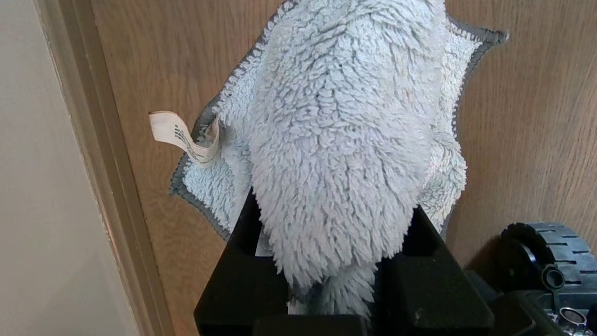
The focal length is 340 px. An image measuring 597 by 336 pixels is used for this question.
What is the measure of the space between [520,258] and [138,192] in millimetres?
567

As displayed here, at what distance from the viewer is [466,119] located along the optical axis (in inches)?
18.36

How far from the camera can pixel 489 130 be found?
0.475 metres

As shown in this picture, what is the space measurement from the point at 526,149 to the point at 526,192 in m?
0.072

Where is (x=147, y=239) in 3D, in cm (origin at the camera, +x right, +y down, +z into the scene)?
(-24.6, 11.6, 54.2)

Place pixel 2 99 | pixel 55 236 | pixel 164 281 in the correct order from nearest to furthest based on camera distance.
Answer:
1. pixel 2 99
2. pixel 55 236
3. pixel 164 281

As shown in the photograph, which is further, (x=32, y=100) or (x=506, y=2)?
(x=506, y=2)

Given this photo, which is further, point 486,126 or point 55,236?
point 486,126

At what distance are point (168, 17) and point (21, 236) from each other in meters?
0.291

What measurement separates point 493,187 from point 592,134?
0.147m

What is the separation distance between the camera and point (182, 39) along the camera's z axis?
426mm

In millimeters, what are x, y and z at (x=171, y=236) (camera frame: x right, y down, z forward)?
(-208, 113, 545)

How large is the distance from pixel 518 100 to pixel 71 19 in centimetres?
56.9

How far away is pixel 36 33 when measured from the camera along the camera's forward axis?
1.124 feet

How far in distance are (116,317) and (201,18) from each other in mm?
438

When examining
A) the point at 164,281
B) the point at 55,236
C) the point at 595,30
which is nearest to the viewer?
the point at 55,236

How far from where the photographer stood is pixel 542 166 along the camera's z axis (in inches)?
19.56

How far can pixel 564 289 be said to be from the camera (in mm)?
391

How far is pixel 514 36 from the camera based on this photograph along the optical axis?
425 millimetres

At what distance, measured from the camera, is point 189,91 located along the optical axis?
0.451 metres

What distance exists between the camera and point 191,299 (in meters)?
0.599

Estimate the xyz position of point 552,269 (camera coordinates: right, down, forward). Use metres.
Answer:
(0.322, 0.128, 0.423)
